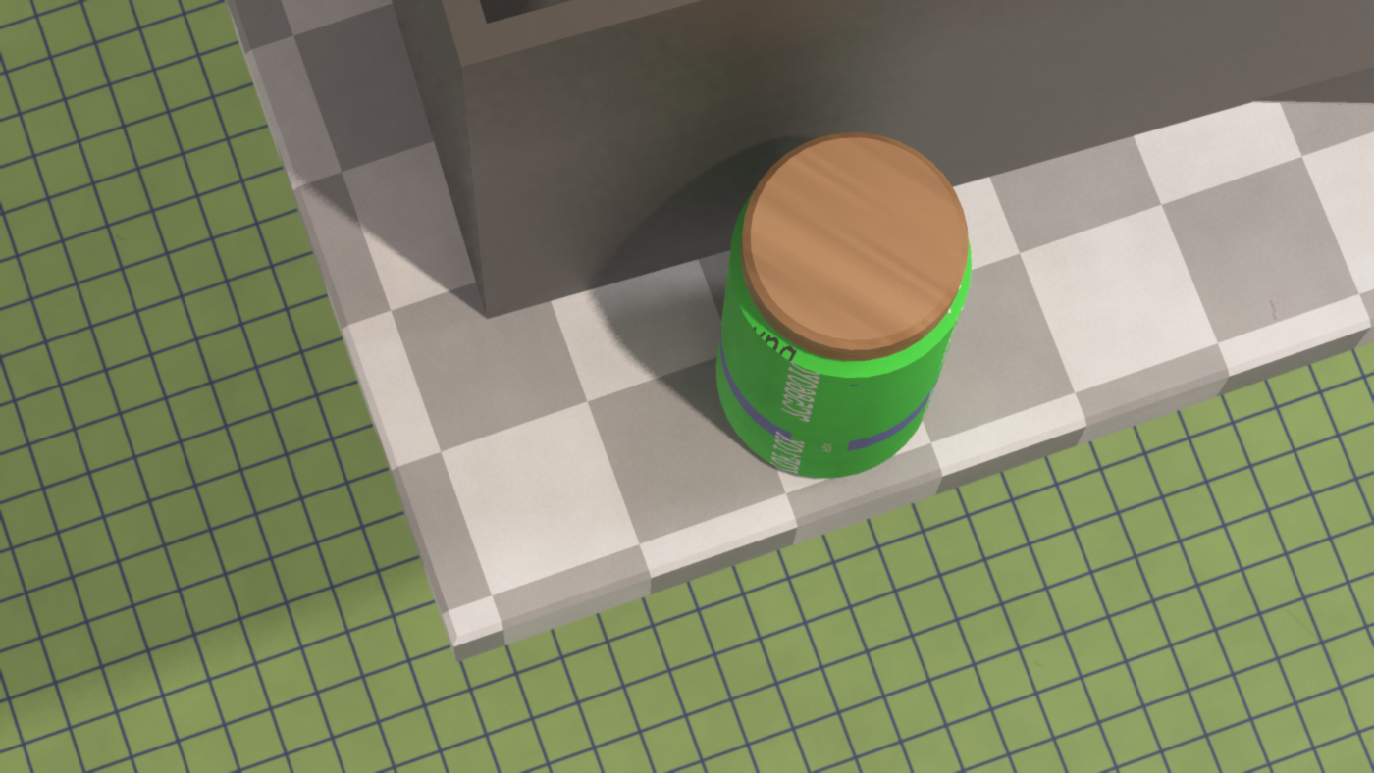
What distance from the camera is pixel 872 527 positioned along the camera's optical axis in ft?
6.736

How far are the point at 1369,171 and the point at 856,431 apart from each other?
190 millimetres

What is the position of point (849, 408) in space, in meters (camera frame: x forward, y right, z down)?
(1.009, 0.042, 0.006)

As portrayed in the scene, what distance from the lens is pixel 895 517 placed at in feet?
6.741

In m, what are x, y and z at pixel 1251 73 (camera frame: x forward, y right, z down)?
(1.094, 0.160, -0.089)

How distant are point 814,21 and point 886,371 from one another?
3.83 inches

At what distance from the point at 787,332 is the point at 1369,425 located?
1160mm

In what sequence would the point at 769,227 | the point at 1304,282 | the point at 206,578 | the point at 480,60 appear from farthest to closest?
the point at 206,578
the point at 1304,282
the point at 769,227
the point at 480,60

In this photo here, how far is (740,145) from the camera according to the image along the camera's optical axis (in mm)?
1014

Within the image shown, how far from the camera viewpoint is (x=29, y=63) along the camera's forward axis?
210.6cm

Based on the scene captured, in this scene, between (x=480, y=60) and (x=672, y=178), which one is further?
(x=672, y=178)

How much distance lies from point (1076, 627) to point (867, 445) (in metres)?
1.006

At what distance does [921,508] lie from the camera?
2.056 meters

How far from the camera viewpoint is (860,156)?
97.1 centimetres

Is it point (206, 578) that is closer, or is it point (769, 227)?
point (769, 227)

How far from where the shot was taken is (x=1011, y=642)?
2040 mm

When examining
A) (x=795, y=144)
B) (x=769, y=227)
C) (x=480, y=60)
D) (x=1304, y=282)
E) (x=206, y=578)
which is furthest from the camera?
(x=206, y=578)

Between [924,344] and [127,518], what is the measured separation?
1.128 metres

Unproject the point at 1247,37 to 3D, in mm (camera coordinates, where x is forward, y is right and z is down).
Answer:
(1059, 154, -96)

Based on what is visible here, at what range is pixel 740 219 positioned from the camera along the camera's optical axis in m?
0.986

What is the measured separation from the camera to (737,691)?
203.0cm

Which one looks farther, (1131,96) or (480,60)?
(1131,96)

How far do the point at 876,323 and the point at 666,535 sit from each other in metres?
0.150
